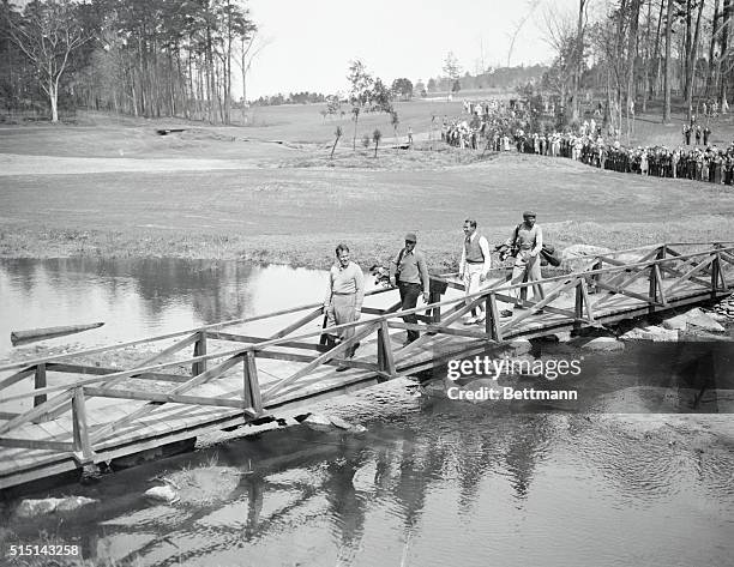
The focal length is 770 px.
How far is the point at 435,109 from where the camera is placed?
73.1 meters

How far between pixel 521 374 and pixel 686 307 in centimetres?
486

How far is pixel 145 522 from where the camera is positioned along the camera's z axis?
7.75 m

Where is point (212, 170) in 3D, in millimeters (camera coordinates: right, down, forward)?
(-7548, -5521, 37500)

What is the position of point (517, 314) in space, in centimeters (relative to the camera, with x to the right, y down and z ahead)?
(256, 53, 1301)

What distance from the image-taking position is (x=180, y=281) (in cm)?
1906

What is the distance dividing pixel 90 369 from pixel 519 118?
41924mm

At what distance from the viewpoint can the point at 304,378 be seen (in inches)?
401

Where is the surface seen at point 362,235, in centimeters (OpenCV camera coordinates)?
(-13, -153, 2438)

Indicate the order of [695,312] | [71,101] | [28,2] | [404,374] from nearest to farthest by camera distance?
1. [404,374]
2. [695,312]
3. [28,2]
4. [71,101]

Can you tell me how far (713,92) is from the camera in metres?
55.2

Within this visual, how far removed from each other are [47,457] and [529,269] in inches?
326

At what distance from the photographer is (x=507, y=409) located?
11.3 meters

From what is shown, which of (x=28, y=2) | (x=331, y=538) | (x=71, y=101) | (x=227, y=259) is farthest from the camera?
(x=71, y=101)

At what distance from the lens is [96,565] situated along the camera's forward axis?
7.01m

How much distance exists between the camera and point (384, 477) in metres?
8.91

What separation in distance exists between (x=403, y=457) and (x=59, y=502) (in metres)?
3.96

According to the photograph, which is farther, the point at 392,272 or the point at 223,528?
the point at 392,272

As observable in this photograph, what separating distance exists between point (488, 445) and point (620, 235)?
15928 mm

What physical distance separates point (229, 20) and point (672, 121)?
139ft

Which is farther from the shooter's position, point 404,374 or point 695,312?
point 695,312

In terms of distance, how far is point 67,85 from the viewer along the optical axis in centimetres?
5978

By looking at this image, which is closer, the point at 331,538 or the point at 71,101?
the point at 331,538
